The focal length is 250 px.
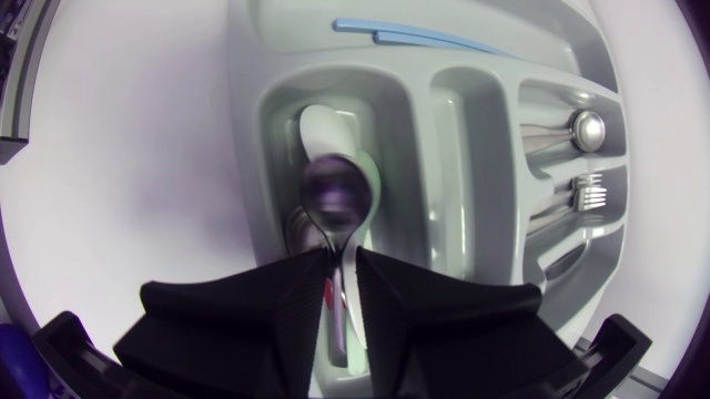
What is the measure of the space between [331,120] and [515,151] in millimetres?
87

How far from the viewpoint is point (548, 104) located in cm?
15.8

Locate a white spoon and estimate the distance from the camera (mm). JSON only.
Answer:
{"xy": [327, 128], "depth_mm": 105}

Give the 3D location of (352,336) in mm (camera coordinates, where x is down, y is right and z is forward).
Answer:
(85, 4, 125)

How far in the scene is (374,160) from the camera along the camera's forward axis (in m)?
0.121

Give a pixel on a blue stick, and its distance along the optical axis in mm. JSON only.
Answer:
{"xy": [411, 37], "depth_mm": 124}

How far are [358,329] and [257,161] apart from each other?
101mm

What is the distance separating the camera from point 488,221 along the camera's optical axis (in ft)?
0.382

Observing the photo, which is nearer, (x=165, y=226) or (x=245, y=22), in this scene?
(x=245, y=22)

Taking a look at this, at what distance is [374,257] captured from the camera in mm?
78

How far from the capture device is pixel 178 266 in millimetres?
111

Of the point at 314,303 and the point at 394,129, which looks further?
the point at 394,129

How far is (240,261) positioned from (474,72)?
146mm

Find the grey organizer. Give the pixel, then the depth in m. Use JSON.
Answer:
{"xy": [250, 166], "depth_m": 0.087}

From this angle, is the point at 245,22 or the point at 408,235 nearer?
the point at 245,22

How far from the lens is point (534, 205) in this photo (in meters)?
0.102

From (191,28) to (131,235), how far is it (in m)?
0.122

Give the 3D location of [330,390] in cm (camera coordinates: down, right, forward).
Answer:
(12.8, -0.9, 12.0)

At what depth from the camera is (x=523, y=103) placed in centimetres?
14.9

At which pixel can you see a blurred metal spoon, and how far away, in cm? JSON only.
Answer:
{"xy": [331, 192], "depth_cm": 9.7}

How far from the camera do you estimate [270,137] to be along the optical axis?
0.328 feet
